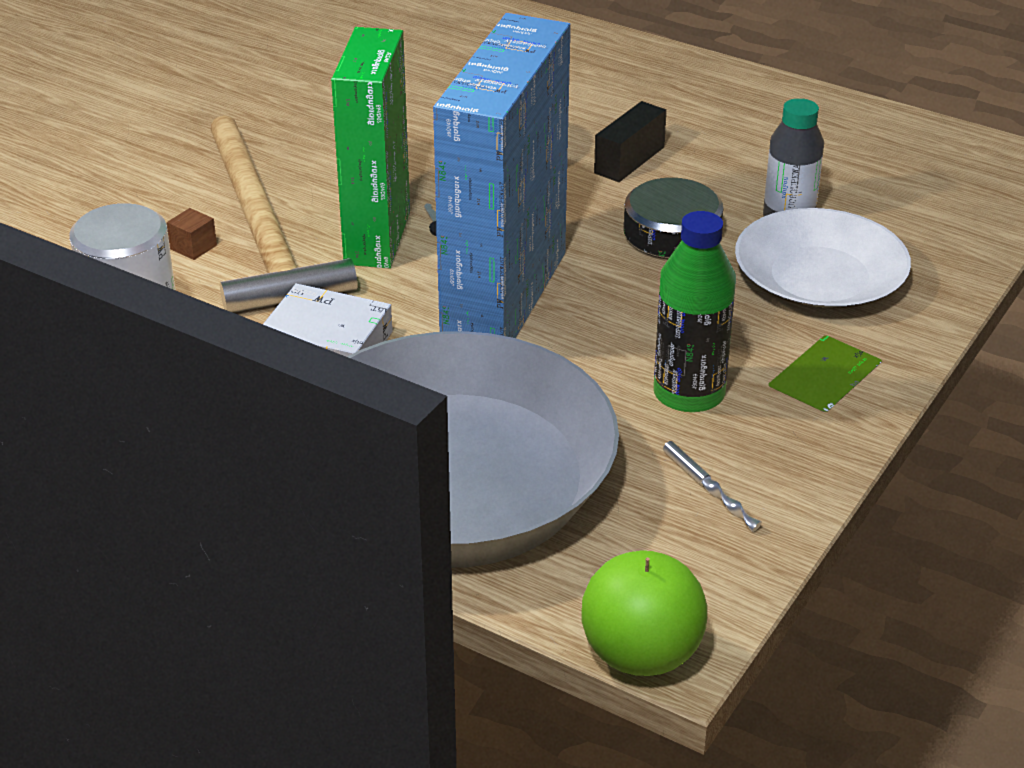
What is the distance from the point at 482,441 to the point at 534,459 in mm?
44

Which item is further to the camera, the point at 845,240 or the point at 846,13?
the point at 846,13

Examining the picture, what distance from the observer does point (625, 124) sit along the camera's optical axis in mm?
1672

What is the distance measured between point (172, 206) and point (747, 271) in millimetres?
516

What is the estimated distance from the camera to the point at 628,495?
133.1 centimetres

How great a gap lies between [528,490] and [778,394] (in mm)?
228

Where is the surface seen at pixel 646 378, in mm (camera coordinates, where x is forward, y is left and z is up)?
(1441, -106, 4)

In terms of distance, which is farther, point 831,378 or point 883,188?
point 883,188

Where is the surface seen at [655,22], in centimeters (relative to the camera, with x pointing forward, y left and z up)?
(334.4, -26.2, 66.0)

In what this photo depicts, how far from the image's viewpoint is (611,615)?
115.1 cm

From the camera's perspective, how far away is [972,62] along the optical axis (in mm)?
3226

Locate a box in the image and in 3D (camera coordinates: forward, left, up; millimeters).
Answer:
[502, 176], at (1354, 7, 153)

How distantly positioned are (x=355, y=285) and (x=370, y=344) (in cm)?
9.3

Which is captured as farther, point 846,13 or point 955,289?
point 846,13

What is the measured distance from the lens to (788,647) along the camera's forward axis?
83.17 inches

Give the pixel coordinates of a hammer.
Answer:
[267, 236]

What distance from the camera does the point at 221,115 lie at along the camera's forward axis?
176.5 centimetres

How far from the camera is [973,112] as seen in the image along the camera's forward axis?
3087mm

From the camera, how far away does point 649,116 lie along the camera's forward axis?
66.27 inches
